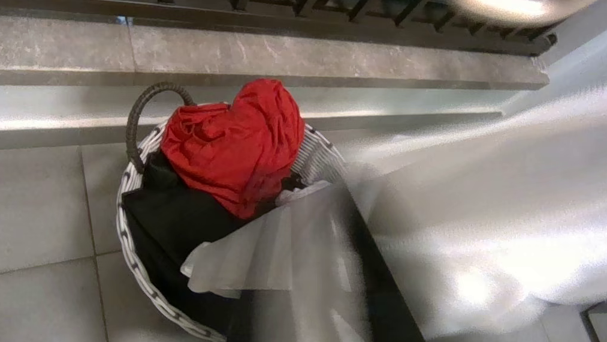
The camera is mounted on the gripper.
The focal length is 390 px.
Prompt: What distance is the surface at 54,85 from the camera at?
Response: 56.1 centimetres.

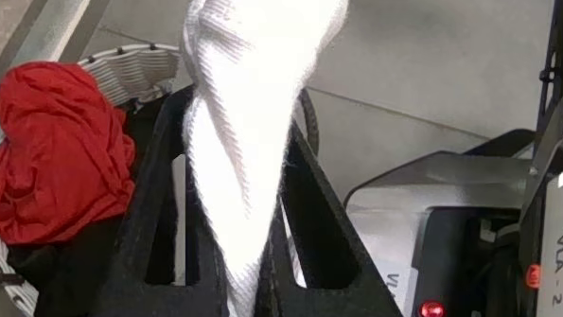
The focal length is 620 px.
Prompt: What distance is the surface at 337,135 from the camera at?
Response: 110.3 centimetres.

